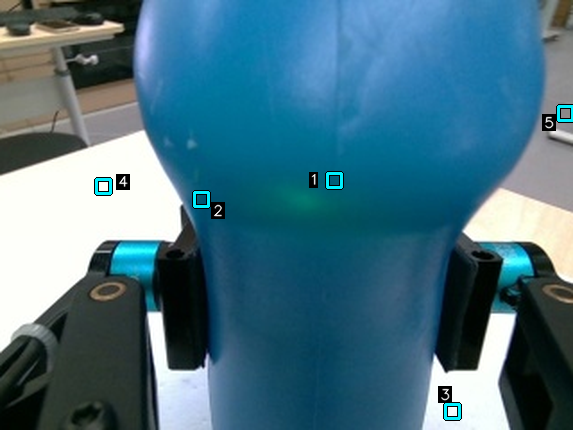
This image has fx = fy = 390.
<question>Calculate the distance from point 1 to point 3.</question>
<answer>16.5 centimeters</answer>
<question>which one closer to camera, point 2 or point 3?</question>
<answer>point 2</answer>
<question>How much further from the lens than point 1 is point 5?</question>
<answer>238.6 centimeters</answer>
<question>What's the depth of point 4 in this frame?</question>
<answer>33.1 centimeters</answer>
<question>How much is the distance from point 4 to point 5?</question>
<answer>289.4 centimeters</answer>
